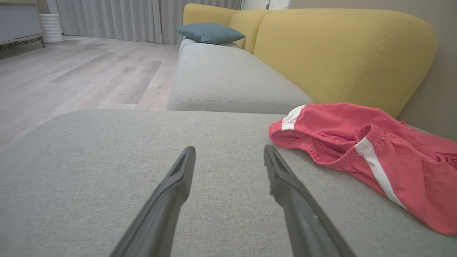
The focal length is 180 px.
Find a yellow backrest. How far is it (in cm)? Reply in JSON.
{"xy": [352, 54], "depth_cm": 57.2}
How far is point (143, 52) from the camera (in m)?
2.404
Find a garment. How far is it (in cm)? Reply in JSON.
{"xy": [356, 141], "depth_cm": 25.4}
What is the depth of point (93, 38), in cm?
286.0
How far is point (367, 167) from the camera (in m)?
0.244
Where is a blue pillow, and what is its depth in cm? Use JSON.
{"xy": [210, 33], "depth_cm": 147.0}
